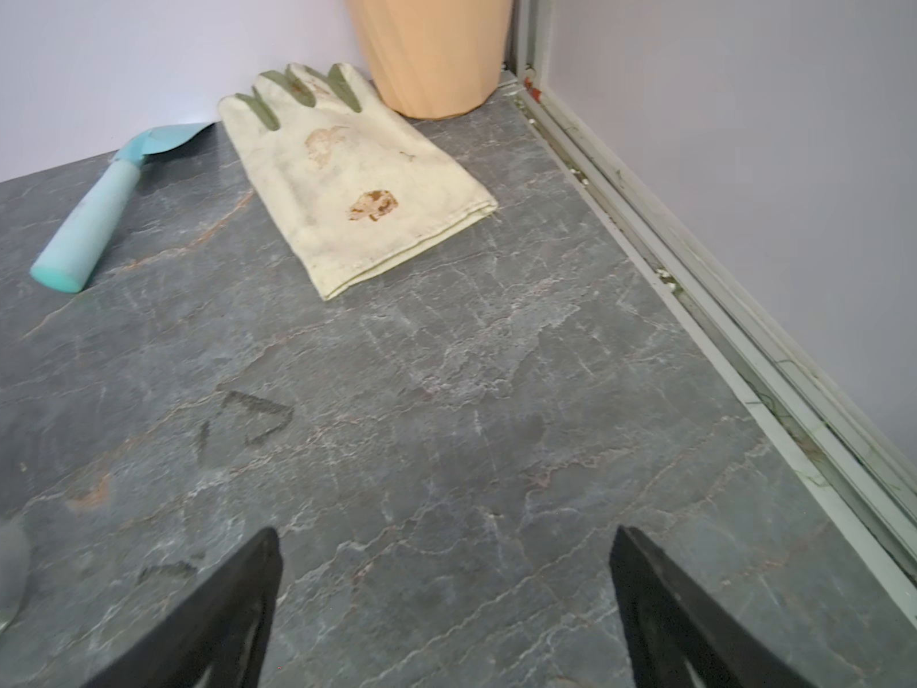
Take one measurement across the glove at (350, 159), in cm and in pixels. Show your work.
Physical size ~ 12.7 cm
Endpoints: (268, 210), (408, 124)
Size in pixels = sqrt((408 - 268)**2 + (210 - 124)**2) = 164 px
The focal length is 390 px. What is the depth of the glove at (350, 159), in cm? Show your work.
Depth = focal length * physical size / size in pixels = 390 * 12.7 / 164 = 30.2 cm
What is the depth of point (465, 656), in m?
0.146
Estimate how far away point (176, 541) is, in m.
0.177
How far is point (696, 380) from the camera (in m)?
0.196
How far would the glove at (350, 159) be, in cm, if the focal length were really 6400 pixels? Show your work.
Depth = focal length * physical size / size in pixels = 6400 * 12.7 / 164 = 495.6 cm
